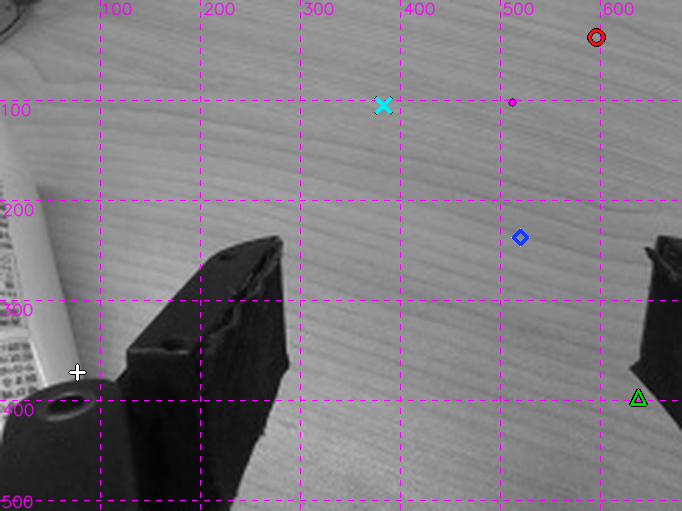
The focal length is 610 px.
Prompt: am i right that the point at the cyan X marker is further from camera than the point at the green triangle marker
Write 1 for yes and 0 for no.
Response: 1

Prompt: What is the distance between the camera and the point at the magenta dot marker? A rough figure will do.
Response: 205mm or so.

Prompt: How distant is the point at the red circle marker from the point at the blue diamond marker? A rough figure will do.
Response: 102mm or so.

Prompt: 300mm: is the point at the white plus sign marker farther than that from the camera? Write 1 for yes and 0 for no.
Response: 0

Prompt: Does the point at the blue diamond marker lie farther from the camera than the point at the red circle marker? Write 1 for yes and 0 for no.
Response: 0

